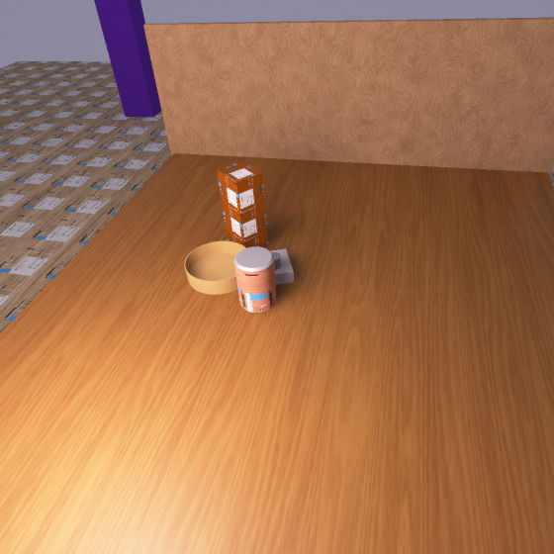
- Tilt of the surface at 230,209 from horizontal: 90°
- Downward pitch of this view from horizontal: 39°
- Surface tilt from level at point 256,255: 0°
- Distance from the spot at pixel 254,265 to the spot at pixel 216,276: 0.179 meters
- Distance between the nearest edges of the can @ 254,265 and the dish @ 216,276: 0.021 meters
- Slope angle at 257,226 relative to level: 90°
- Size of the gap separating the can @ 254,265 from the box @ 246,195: 0.116 meters
